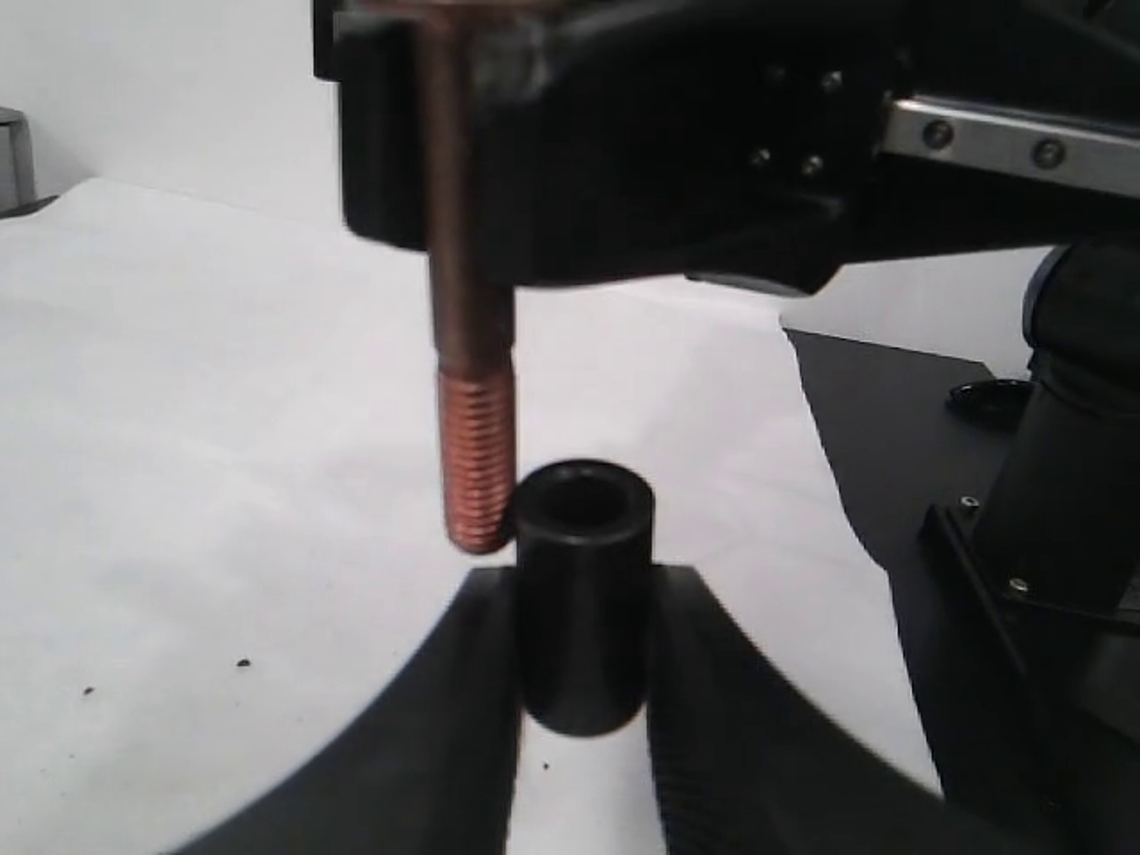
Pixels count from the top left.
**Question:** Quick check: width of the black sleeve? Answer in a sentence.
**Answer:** The black sleeve is roughly 1.7 cm across.

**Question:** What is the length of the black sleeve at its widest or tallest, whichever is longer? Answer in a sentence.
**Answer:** The length of the black sleeve is about 3.5 cm.

